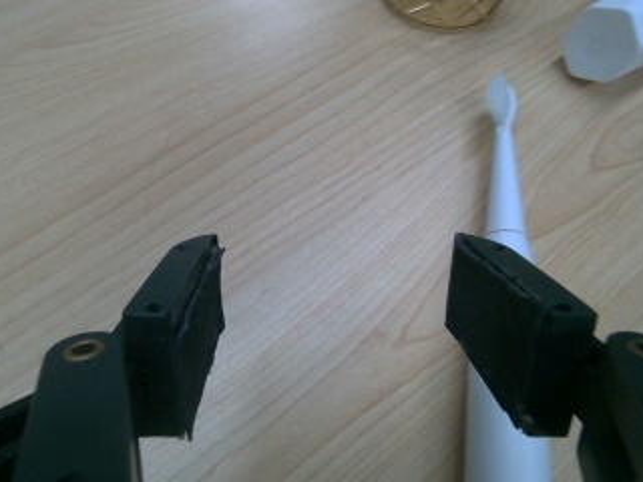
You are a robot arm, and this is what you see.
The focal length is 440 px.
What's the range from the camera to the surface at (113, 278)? 17.5 cm
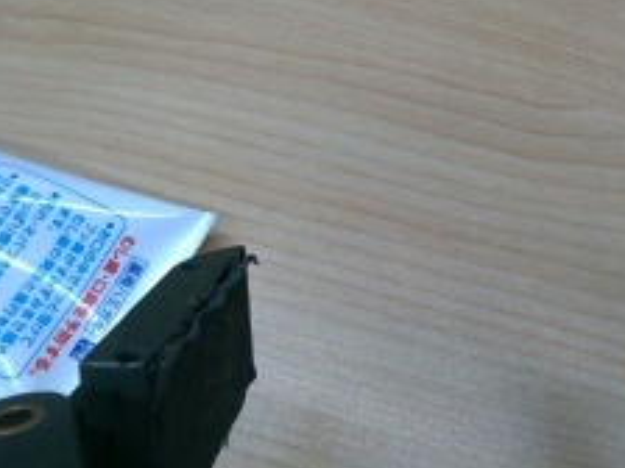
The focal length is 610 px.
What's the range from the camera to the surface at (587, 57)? 17.0 cm
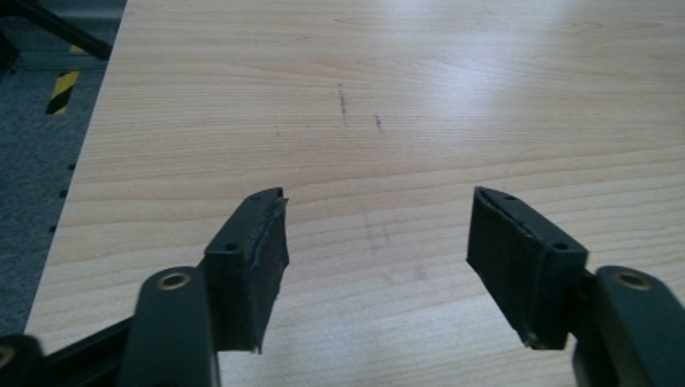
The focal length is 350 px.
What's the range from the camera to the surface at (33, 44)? 119.5 cm
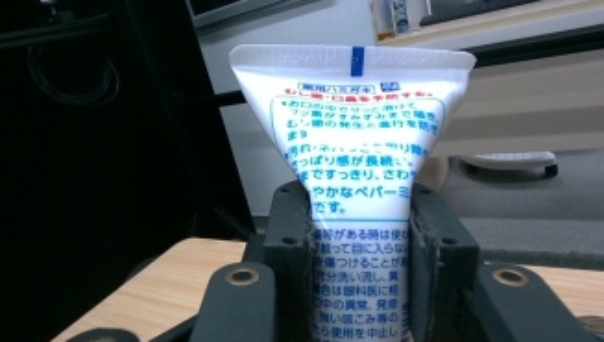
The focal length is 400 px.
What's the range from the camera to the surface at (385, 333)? 8.2 cm
